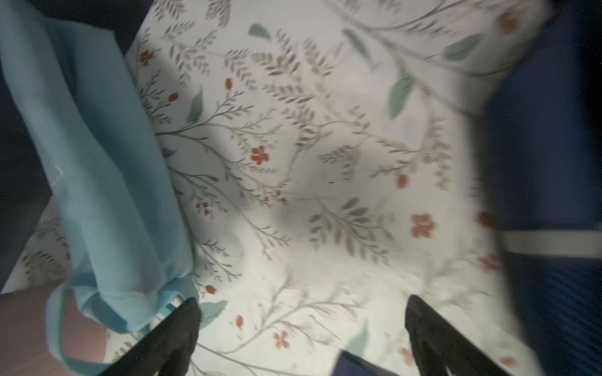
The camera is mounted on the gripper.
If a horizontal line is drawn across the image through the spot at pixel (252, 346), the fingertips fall above it.
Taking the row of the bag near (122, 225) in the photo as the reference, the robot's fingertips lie below it.
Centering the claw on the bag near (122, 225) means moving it 3.8in to the left and 0.8in up.
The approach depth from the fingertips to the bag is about 1.3in.
